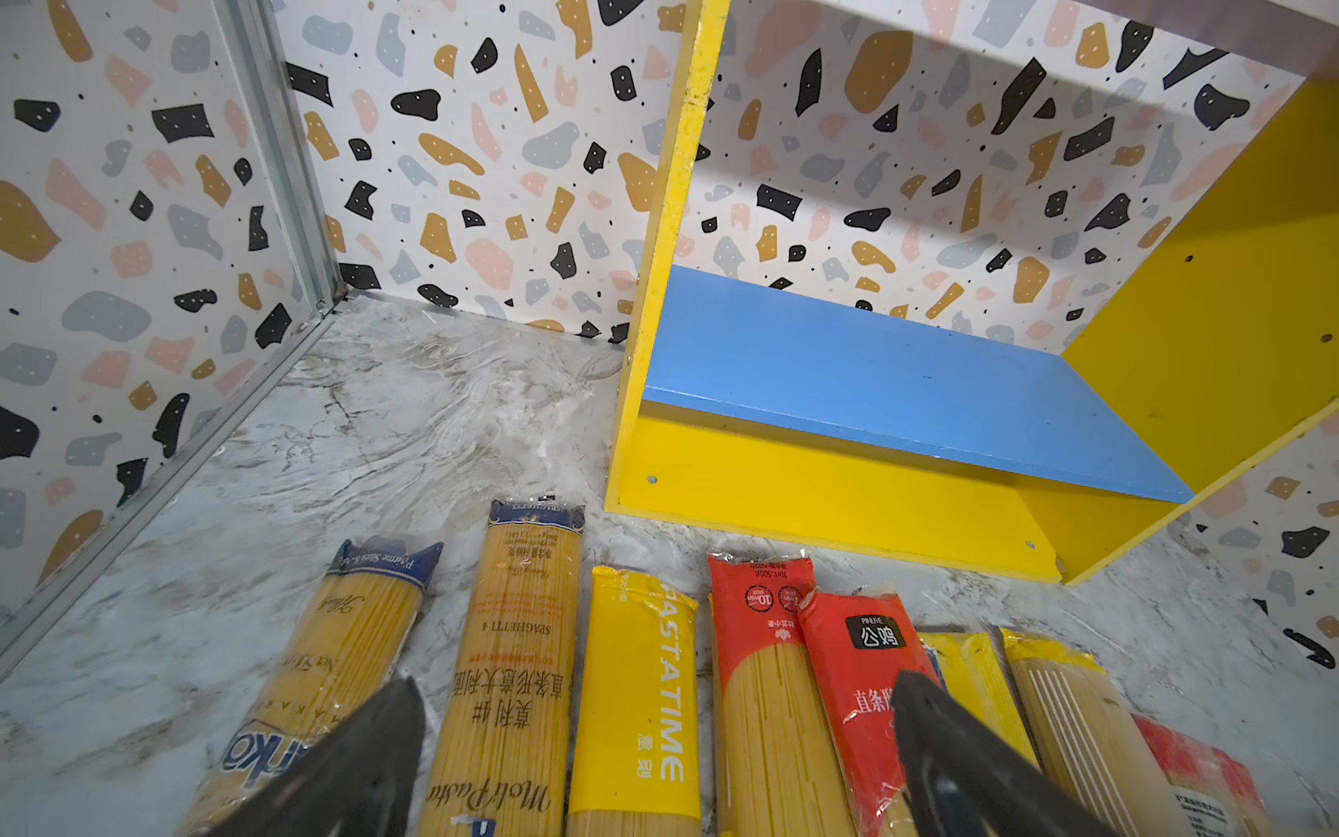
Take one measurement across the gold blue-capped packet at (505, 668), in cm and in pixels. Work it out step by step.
Physical size ≈ 7.5 cm
Edge pixels: (456, 665), (573, 673)
Size in pixels = sqrt((573 - 456)^2 + (673 - 665)^2) = 117 px
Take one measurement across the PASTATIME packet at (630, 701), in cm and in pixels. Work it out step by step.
Physical size ≈ 7.9 cm
Edge pixels: (581, 701), (697, 701)
Size in pixels = 697 - 581 = 116 px
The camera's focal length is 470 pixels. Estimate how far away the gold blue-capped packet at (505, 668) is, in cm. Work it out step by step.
Depth = focal length * physical size / size in pixels = 470 * 7.5 / 117 = 30.1 cm
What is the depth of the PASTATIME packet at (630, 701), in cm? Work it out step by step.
Depth = focal length * physical size / size in pixels = 470 * 7.9 / 116 = 32.0 cm
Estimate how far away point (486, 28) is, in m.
0.438
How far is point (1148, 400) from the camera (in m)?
0.451
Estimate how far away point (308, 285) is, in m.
0.572
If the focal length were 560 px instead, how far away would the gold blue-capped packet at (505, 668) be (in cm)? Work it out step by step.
Depth = focal length * physical size / size in pixels = 560 * 7.5 / 117 = 35.9 cm
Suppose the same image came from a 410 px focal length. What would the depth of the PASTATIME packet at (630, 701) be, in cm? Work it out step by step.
Depth = focal length * physical size / size in pixels = 410 * 7.9 / 116 = 27.9 cm
